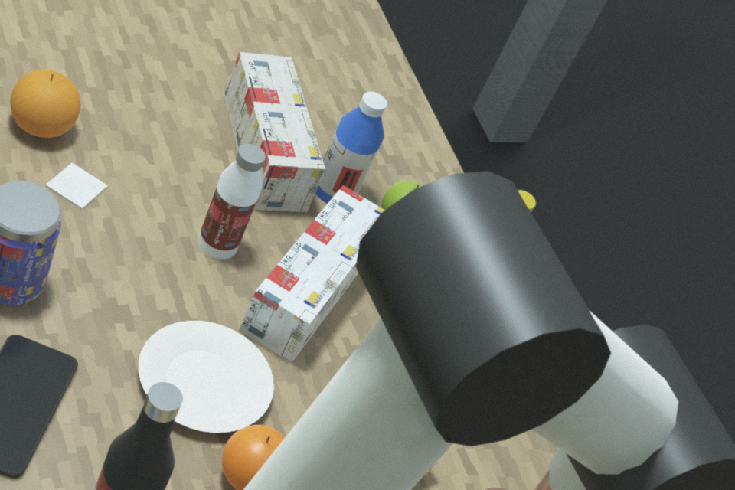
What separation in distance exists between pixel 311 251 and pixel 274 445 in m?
0.273

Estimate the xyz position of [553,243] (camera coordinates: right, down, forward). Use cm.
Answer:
(40.1, -0.4, 315.2)

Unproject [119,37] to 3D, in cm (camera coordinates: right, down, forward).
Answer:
(-32.1, -26.7, 188.1)

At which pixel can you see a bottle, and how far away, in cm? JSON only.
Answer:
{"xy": [145, 445], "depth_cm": 125.5}

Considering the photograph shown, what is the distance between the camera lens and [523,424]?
823 mm

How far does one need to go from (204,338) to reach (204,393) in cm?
7.1

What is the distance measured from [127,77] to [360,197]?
352mm

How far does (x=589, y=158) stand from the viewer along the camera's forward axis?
3399 mm

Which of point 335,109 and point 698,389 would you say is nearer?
point 698,389

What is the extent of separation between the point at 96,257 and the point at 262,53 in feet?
1.519

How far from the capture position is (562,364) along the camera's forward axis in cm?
78.3

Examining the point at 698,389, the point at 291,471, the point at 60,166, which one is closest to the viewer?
the point at 291,471

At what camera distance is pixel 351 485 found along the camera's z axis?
2.820ft

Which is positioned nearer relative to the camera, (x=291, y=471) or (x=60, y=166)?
(x=291, y=471)

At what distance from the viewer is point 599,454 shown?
931 millimetres

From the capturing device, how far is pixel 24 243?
57.73 inches

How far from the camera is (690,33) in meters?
3.920

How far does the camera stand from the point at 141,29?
1.907 metres
